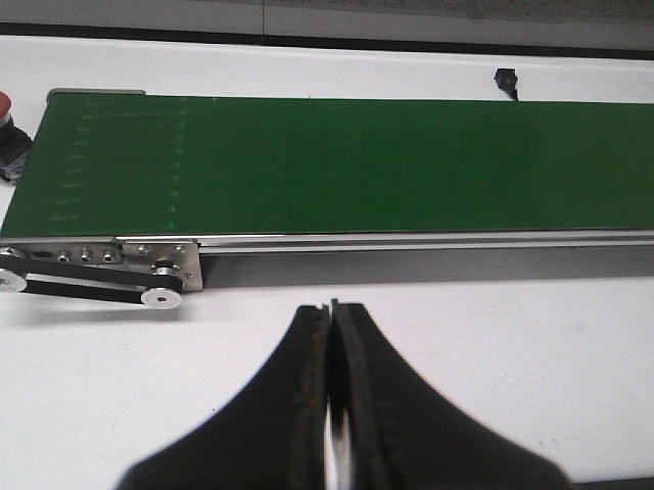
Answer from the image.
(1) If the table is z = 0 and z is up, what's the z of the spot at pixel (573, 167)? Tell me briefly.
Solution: The spot at pixel (573, 167) is 70 mm above the table.
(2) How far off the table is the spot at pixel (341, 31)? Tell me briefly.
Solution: Relative to the table, the height of the spot at pixel (341, 31) is 17 mm.
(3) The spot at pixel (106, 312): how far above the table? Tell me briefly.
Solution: Relative to the table, the height of the spot at pixel (106, 312) is 0 mm.
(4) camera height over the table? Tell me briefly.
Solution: The camera is 355 mm above the table.
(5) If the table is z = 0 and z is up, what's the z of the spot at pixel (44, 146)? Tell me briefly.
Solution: The spot at pixel (44, 146) is 68 mm above the table.
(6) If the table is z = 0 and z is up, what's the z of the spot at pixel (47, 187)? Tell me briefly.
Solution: Measured up from the table, the spot at pixel (47, 187) is at 69 mm.
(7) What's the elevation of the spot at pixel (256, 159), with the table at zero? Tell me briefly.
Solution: The spot at pixel (256, 159) is 69 mm above the table.
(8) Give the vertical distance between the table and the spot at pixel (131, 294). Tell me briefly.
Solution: Measured up from the table, the spot at pixel (131, 294) is at 32 mm.
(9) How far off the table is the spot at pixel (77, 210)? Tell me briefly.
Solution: Relative to the table, the height of the spot at pixel (77, 210) is 69 mm.
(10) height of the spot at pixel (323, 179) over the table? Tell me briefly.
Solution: Measured up from the table, the spot at pixel (323, 179) is at 69 mm.
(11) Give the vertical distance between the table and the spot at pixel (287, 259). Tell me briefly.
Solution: The spot at pixel (287, 259) is 0 mm above the table.
